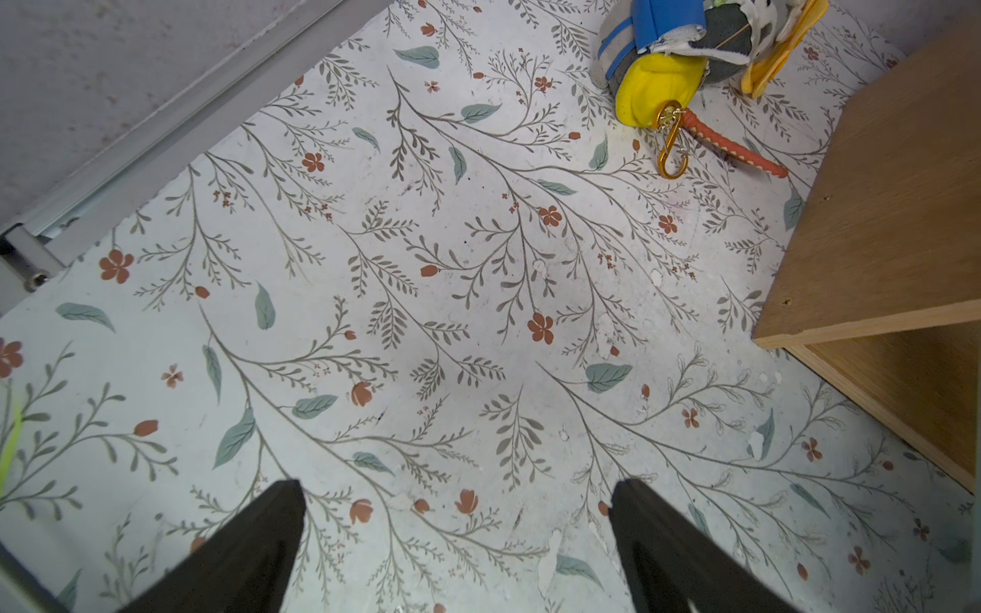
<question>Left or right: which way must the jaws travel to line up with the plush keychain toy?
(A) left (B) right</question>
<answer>(B) right</answer>
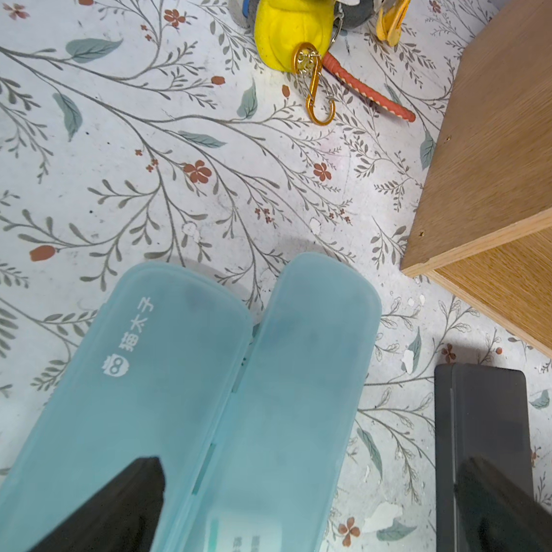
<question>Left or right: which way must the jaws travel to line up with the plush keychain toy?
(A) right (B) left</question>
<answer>(B) left</answer>
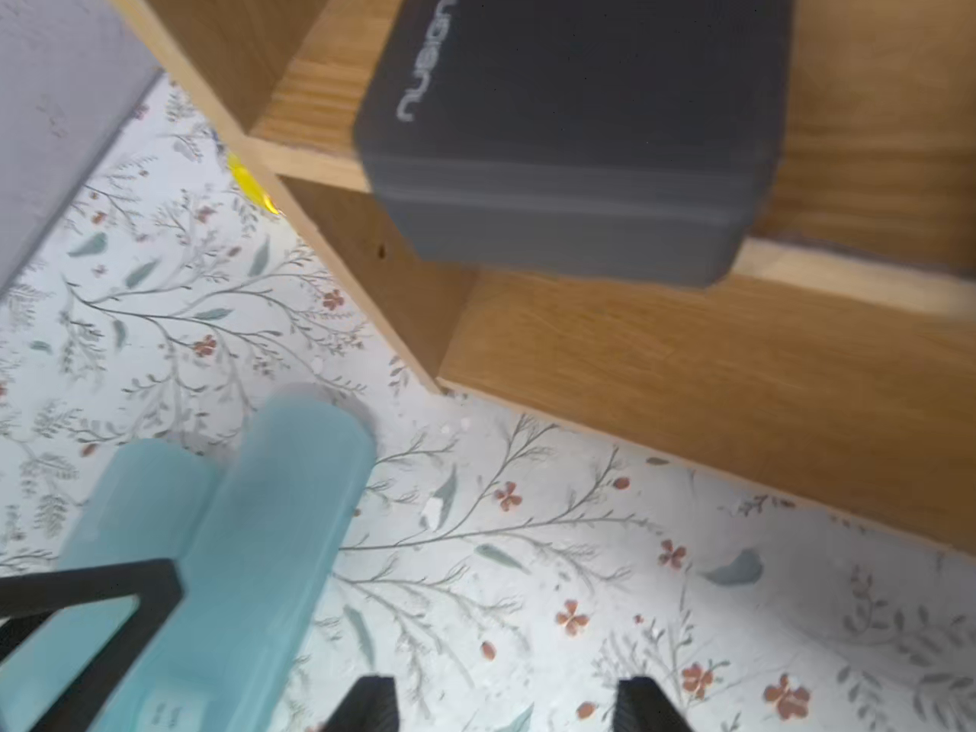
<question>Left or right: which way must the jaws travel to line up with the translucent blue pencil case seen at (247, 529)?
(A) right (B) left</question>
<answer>(B) left</answer>
